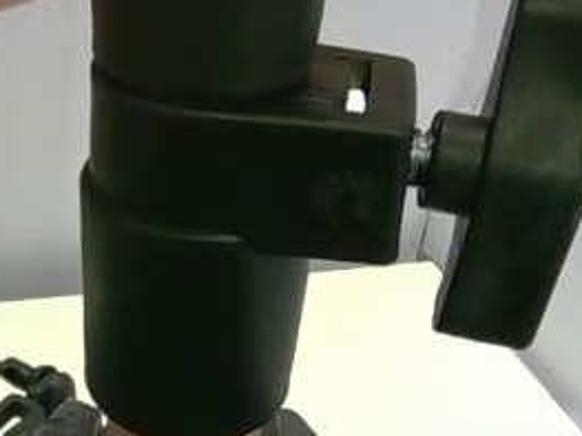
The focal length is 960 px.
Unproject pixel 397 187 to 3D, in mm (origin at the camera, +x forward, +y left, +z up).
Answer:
(92, -10, 3)

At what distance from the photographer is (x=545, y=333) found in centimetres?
77.2

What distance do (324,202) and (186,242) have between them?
1.4 centimetres

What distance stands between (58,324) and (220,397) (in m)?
0.668

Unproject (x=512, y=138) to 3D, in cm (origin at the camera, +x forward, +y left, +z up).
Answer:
(9.5, -2.1, 0.7)

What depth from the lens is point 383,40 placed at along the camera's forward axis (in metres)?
0.810

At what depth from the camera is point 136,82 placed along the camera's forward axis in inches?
3.54

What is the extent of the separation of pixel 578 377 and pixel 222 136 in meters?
0.699

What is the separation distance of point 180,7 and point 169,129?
0.44 inches

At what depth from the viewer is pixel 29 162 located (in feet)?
2.448

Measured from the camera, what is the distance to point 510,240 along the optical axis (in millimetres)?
97

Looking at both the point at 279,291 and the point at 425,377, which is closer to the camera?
the point at 279,291

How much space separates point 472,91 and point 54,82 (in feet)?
1.172

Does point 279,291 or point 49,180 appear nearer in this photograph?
point 279,291

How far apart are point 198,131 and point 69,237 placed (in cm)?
72.4

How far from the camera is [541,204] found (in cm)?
9.5

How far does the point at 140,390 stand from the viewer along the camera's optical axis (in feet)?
0.340

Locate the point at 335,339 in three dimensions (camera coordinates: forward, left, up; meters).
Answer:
(0.780, -0.034, -0.099)

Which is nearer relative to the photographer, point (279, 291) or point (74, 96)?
point (279, 291)

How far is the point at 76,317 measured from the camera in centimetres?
75.3

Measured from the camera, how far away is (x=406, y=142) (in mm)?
91
